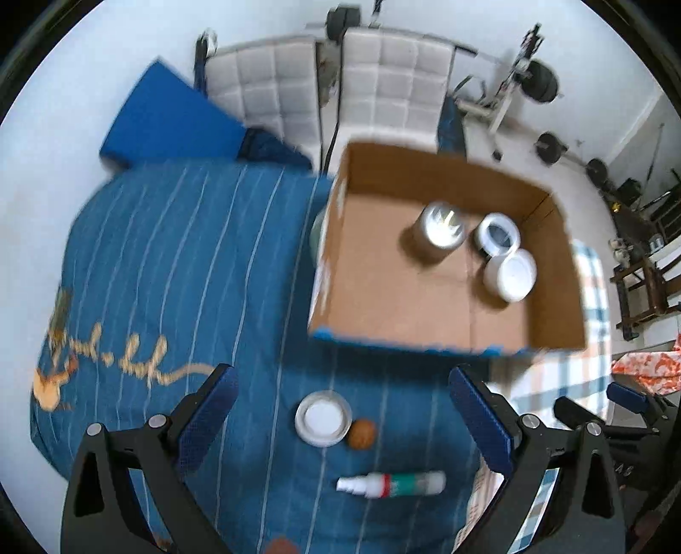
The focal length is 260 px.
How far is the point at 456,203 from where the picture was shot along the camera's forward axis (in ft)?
1.322

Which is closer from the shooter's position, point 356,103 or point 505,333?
point 505,333

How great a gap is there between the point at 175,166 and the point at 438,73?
0.876m

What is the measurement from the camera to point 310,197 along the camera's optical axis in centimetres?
40.2

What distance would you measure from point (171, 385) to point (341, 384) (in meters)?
0.248

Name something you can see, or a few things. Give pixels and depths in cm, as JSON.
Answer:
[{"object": "open cardboard box", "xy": [549, 307], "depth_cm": 28.4}, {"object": "blue striped cover", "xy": [170, 264], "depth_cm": 35.3}, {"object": "brown ball", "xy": [362, 433], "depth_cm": 27.6}, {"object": "silver tin", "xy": [443, 228], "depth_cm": 33.4}, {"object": "small white lid", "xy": [324, 418], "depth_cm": 28.7}, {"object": "glue bottle", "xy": [392, 484], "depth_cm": 24.4}]

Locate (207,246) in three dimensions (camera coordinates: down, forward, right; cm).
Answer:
(-6.5, 36.7, -21.3)

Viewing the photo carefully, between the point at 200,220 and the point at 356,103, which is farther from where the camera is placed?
the point at 356,103

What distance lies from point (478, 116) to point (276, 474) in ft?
7.763

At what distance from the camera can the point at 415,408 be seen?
0.999 ft

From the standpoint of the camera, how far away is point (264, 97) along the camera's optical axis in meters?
0.675

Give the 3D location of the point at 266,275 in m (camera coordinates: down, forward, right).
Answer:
(-0.018, 0.357, -0.108)

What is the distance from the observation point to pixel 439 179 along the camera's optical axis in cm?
36.4

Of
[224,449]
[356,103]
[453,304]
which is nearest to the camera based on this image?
[224,449]

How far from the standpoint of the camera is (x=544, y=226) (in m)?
0.306

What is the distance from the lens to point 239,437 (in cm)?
28.2

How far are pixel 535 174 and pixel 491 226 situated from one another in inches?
69.48

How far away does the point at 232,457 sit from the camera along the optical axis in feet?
0.888
